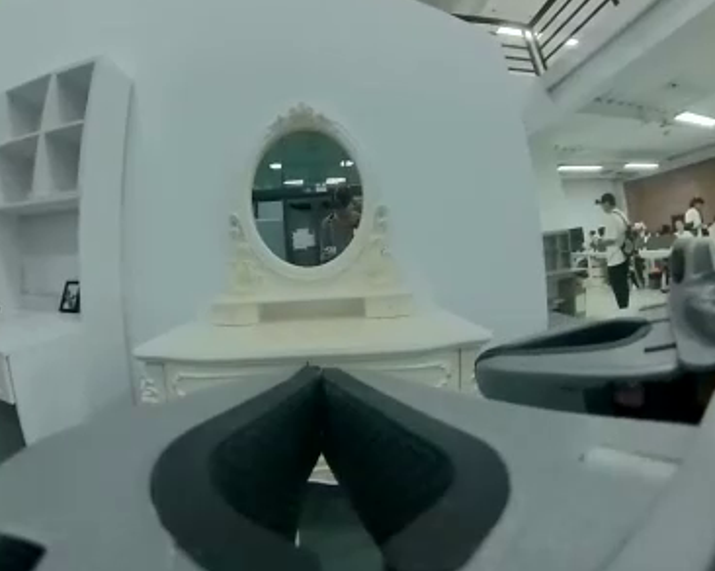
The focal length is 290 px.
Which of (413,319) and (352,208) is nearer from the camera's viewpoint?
(413,319)

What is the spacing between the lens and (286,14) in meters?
1.000

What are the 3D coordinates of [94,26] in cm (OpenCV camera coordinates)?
(-145.0, -138.7, 85.7)

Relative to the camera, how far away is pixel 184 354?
0.708 meters

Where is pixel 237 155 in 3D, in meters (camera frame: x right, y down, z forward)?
(-0.487, -0.522, 1.059)

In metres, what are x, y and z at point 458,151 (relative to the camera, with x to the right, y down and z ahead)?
(0.444, -0.557, 1.161)

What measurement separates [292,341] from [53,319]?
1.035 metres

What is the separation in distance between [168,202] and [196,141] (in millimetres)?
288

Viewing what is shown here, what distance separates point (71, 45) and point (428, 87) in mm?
2003

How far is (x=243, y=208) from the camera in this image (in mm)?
1067

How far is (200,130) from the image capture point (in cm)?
102.8

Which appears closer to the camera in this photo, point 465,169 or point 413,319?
point 413,319

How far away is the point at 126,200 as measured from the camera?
103.0 centimetres

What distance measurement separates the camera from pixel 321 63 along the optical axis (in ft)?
3.435

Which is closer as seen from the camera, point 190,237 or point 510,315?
point 190,237

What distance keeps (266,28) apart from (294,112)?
0.512 meters

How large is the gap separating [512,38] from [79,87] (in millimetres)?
4466

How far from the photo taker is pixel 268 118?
3.451ft

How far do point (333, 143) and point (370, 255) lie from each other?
1.591 feet

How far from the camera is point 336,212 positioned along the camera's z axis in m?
1.151

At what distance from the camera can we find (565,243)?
441.8 cm
